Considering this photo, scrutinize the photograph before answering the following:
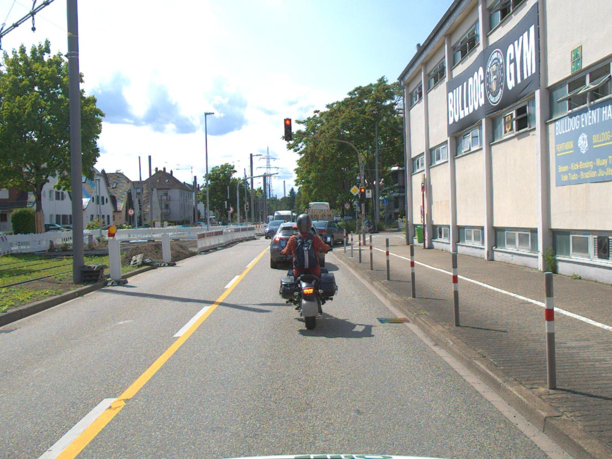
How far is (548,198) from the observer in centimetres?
1484

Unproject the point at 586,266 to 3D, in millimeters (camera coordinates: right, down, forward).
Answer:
(5967, 757, 13116)

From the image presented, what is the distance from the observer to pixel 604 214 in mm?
12289

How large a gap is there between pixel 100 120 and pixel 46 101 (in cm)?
409

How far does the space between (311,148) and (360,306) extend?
57.3 metres

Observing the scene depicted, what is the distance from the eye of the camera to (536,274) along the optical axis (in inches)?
555

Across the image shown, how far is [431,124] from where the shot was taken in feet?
88.9

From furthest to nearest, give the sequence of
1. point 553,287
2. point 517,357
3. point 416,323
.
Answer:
point 553,287
point 416,323
point 517,357

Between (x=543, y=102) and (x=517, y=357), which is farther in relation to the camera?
(x=543, y=102)

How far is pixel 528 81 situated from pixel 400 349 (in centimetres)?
1048

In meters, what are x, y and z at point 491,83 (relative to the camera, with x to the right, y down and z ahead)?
(5.56, -4.18, 18.48)

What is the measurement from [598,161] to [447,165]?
12118 mm

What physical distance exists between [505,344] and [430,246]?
68.5 ft

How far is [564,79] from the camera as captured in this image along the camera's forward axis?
14.0 m

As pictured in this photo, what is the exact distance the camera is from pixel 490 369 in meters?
6.18

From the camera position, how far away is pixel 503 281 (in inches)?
518

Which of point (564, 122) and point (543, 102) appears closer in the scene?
point (564, 122)

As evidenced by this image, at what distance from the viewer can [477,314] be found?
9261mm

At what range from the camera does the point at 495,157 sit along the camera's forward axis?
18.7m

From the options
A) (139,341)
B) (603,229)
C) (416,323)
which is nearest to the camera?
(139,341)

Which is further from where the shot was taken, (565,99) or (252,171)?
(252,171)

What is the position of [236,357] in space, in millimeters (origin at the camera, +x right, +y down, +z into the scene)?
(-806, 1412, 7192)

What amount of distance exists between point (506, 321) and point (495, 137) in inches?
453
